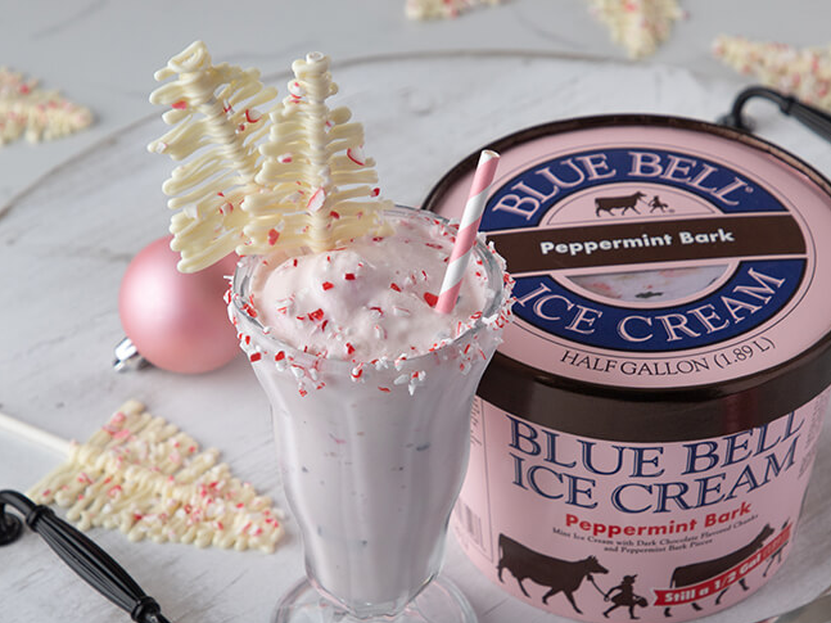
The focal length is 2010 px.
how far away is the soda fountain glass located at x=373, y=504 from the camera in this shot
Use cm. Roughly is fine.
Estimated at 74 centimeters.
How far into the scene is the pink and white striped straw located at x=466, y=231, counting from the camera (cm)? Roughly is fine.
Depth: 69 centimeters.
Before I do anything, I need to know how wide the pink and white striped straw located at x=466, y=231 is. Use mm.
roughly 7 millimeters
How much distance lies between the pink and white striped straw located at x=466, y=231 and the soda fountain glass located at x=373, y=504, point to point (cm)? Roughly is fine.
Best guess: 11 centimeters.
